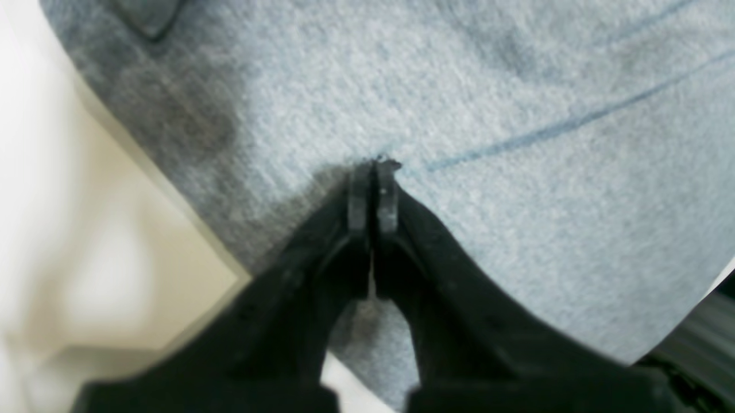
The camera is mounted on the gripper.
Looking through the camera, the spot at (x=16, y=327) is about 9.5 cm away.
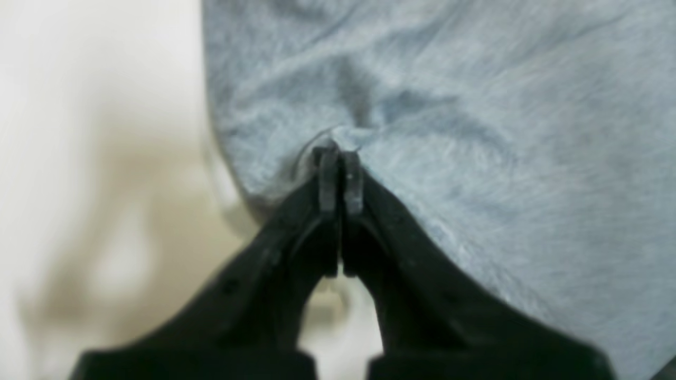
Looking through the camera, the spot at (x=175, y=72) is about 11.8 cm away.
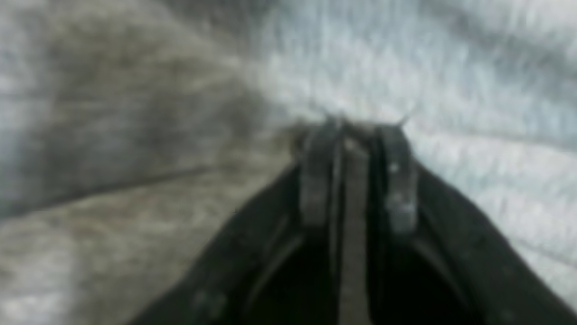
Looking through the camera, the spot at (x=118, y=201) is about 11.6 cm away.
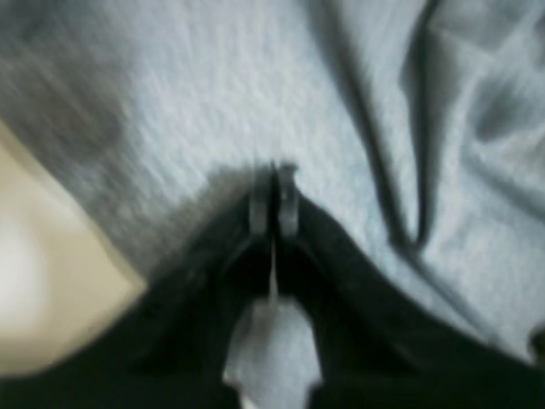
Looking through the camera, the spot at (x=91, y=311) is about 10.9 cm away.
